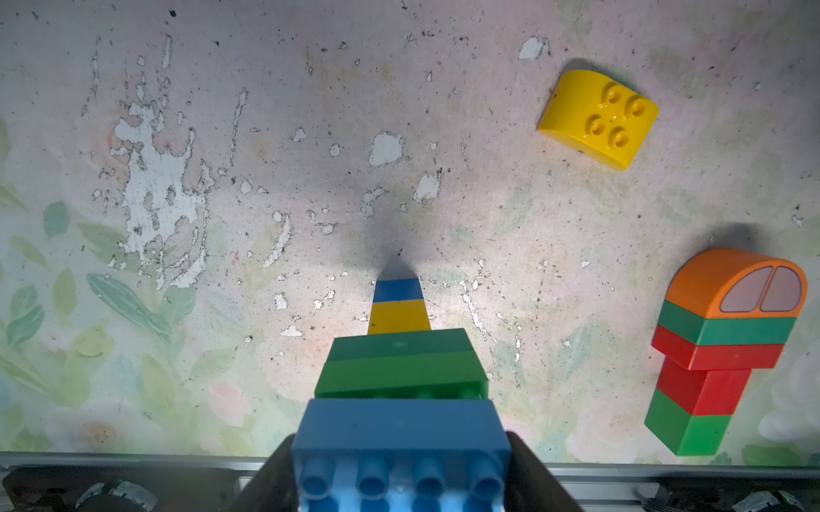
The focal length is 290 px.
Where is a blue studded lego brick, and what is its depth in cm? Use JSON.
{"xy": [402, 289], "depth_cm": 19.5}
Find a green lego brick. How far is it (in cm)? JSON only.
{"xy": [690, 434], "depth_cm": 22.1}
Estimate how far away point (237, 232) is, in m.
0.198
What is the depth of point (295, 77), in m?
0.171
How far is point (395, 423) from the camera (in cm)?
7.7
